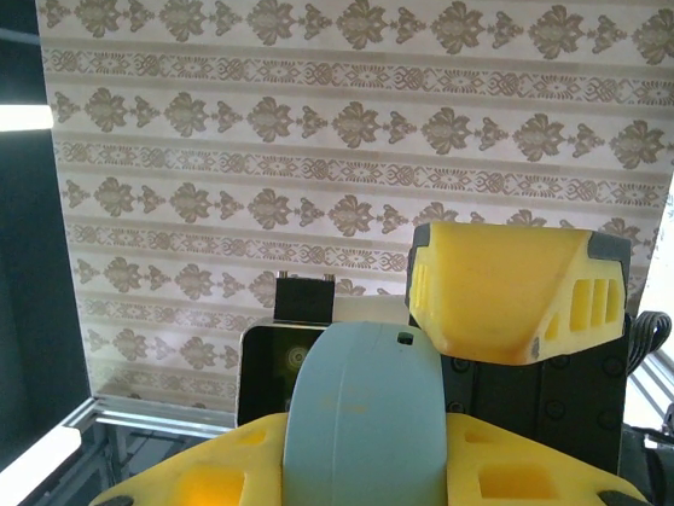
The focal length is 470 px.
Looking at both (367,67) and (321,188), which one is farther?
(321,188)

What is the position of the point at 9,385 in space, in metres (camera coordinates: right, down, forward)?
(-1.766, 0.716, 2.588)

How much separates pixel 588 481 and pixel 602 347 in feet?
0.297

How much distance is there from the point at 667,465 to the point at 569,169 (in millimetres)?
416

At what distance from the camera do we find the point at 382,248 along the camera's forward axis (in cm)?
76.7

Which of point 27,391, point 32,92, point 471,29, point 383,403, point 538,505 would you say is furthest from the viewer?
point 27,391

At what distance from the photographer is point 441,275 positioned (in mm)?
91

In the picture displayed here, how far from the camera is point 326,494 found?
0.242 feet

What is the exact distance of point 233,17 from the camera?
0.706 m

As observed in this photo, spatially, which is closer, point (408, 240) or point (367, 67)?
point (367, 67)

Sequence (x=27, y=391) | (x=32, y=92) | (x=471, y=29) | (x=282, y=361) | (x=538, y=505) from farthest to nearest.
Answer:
1. (x=27, y=391)
2. (x=32, y=92)
3. (x=471, y=29)
4. (x=282, y=361)
5. (x=538, y=505)

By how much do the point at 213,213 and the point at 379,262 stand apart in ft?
0.954

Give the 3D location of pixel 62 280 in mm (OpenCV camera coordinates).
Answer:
(-1413, 143, 2474)

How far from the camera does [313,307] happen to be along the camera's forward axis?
178 millimetres

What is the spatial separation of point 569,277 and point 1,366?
3.099 meters

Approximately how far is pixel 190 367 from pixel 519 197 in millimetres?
662

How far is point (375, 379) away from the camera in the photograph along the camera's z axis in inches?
3.30

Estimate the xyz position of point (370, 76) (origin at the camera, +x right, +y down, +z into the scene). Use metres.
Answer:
(0.049, -0.260, 0.696)

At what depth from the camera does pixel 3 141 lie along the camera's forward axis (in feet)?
7.581

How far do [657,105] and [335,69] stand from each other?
46.0cm

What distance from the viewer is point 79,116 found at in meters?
0.793

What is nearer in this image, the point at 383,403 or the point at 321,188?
the point at 383,403

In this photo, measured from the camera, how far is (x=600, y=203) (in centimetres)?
68.4
